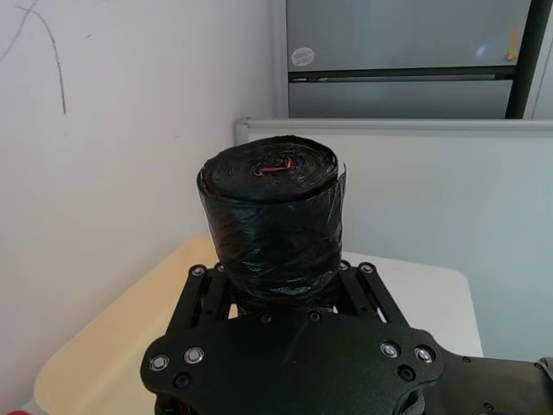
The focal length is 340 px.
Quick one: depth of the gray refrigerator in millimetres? 970 mm
